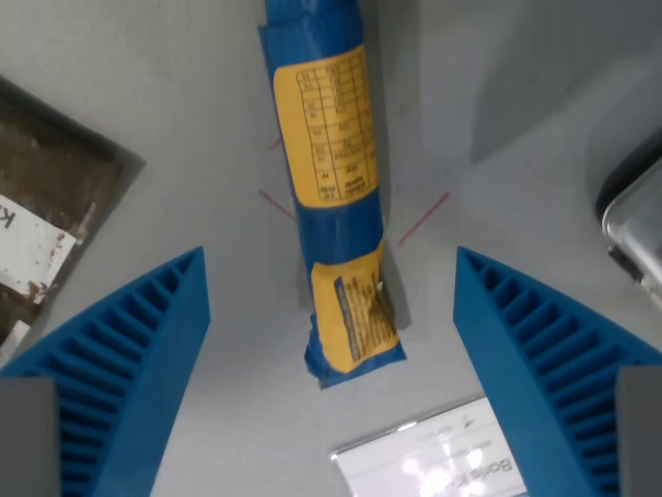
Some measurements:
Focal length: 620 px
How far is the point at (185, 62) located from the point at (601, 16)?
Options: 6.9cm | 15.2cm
15.2cm
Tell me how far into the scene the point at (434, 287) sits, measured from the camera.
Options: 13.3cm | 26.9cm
26.9cm
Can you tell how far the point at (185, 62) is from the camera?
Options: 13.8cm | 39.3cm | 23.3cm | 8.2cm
23.3cm
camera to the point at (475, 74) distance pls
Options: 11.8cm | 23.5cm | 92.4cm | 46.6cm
23.5cm
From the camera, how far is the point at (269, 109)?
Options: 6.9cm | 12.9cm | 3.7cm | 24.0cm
24.0cm
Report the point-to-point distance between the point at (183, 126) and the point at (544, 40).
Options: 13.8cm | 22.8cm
13.8cm
